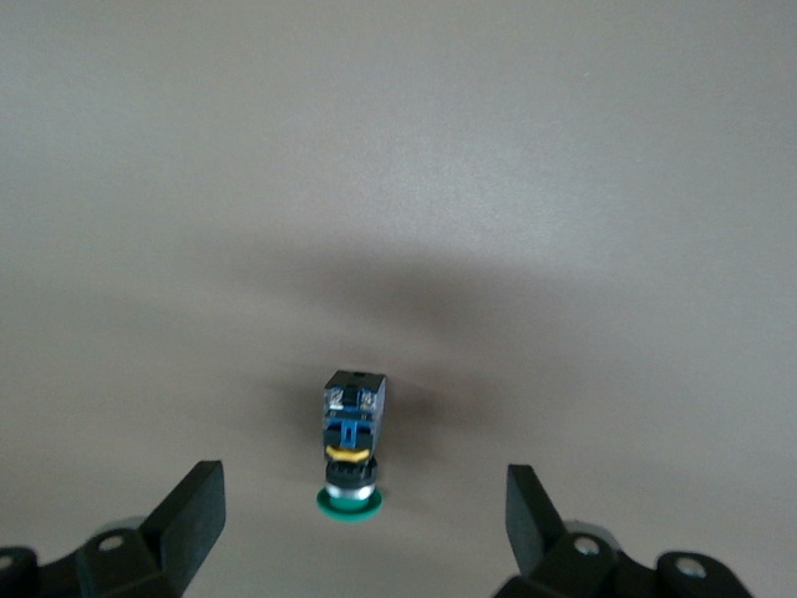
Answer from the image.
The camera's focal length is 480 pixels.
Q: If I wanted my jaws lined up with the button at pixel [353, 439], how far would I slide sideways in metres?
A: 0.014 metres left
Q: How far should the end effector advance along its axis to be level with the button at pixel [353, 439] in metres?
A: 0.089 metres
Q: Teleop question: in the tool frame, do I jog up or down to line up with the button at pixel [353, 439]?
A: down
